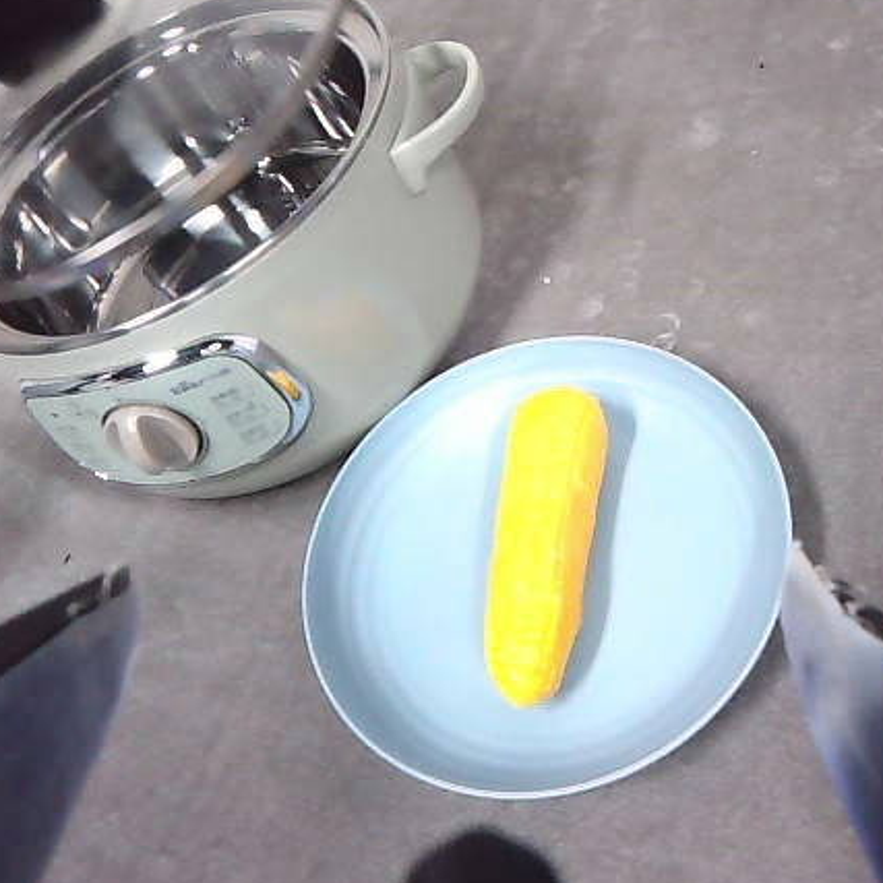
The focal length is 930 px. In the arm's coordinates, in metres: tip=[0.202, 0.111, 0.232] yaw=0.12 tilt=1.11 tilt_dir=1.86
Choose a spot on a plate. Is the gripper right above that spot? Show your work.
Plate: at (691, 538)
Spot straight below the gripper: below the image
Gap right in the image ≈ 0.024 m
Gap up in the image ≈ 0.132 m
Image right, in the arm's axes = (cos(yaw), sin(yaw)) = (cos(0.12), sin(0.12)) = (0.993, 0.120)
Image up, in the arm's axes = (-sin(yaw), cos(yaw)) = (-0.120, 0.993)
Move = gap right · image right + gap up · image up = 0.024 · (0.993, 0.120) + 0.132 · (-0.120, 0.993) = (0.008, 0.134) m
Target = tip + move = (0.202, 0.111) + (0.008, 0.134) = (0.210, 0.245) m
Distance to move = √(0.008² + 0.134²) = 0.134 m
Lined up (within 0.02 m)? 0.134 ≥ 0.02, so no
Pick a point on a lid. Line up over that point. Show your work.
Lid: at (58, 168)
Spot straight below the gripper: below the image
Gap right in the image ≈ -0.258 m
Gap up in the image ≈ 0.347 m
Image right, in the arm's axes = (cos(yaw), sin(yaw)) = (cos(0.12), sin(0.12)) = (0.993, 0.120)
Image up, in the arm's axes = (-sin(yaw), cos(yaw)) = (-0.120, 0.993)
Move = gap right · image right + gap up · image up = -0.258 · (0.993, 0.120) + 0.347 · (-0.120, 0.993) = (-0.298, 0.314) m
Target = tip + move = (0.202, 0.111) + (-0.298, 0.314) = (-0.096, 0.425) m
Distance to move = √((-0.298)² + 0.314²) = 0.433 m
Lined up already (within 0.02 m)? 0.433 ≥ 0.02, so no
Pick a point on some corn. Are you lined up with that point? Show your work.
Corn: at (559, 427)
Spot straight below the gripper: below the image
Gap right in the image ≈ -0.019 m
Gap up in the image ≈ 0.171 m
Image right, in the arm's axes = (cos(yaw), sin(yaw)) = (cos(0.12), sin(0.12)) = (0.993, 0.120)
Image up, in the arm's axes = (-sin(yaw), cos(yaw)) = (-0.120, 0.993)
Move = gap right · image right + gap up · image up = -0.019 · (0.993, 0.120) + 0.171 · (-0.120, 0.993) = (-0.039, 0.168) m
Target = tip + move = (0.202, 0.111) + (-0.039, 0.168) = (0.163, 0.279) m
Distance to move = √((-0.039)² + 0.168²) = 0.172 m
Lined up (within 0.02 m)? 0.172 ≥ 0.02, so no
